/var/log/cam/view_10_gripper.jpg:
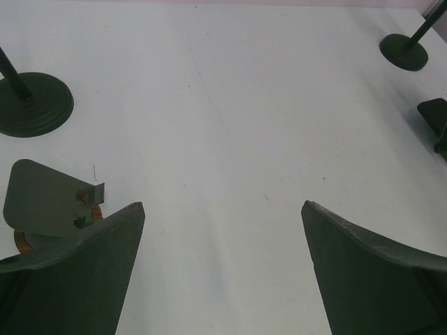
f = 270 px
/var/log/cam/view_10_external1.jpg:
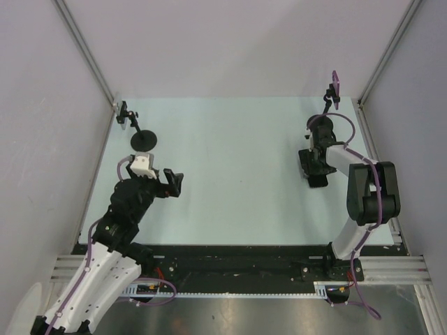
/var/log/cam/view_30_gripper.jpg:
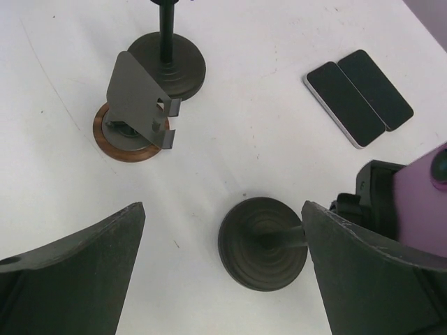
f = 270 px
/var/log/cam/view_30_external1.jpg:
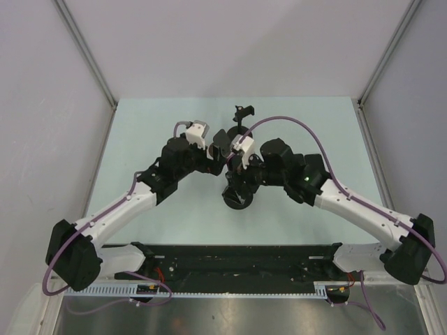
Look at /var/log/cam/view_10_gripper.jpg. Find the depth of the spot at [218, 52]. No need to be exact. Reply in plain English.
It's about 52cm away.
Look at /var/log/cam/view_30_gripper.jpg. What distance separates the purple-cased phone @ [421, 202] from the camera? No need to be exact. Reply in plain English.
Looks like 12cm.
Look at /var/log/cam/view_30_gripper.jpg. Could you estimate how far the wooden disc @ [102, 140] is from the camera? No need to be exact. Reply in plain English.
I'd say 33cm.
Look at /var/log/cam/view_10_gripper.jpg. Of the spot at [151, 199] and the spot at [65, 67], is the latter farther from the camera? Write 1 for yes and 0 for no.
1
